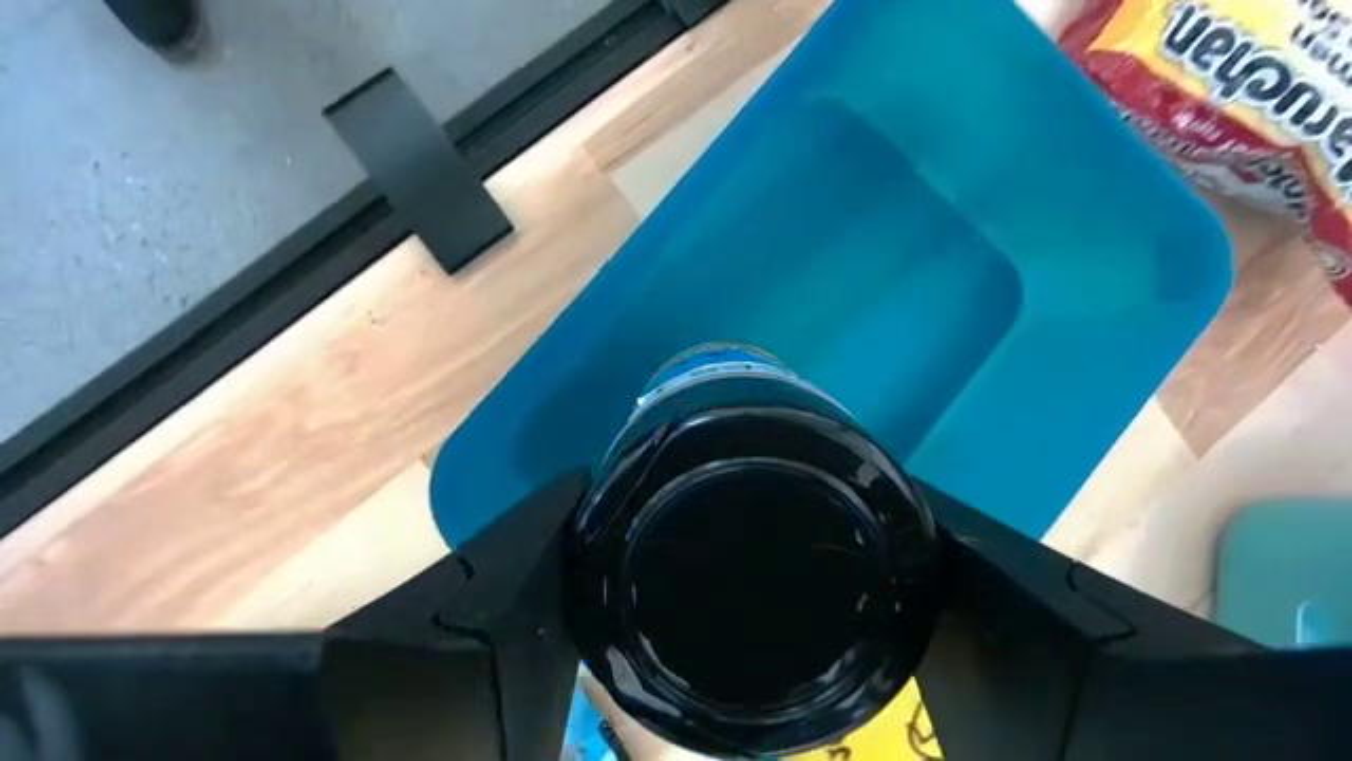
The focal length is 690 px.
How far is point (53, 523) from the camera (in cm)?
19.7
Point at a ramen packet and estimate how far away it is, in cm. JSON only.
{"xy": [1222, 72], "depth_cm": 20.2}
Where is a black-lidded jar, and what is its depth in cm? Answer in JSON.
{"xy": [753, 542], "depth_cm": 7.9}
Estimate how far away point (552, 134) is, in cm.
21.7
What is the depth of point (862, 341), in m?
0.232
